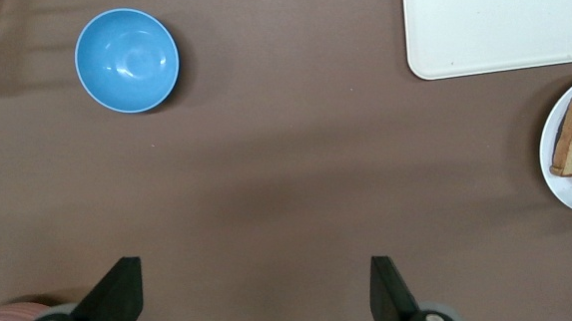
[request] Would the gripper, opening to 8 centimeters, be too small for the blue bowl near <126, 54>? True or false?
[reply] True
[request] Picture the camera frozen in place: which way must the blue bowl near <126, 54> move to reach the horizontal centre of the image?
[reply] Right
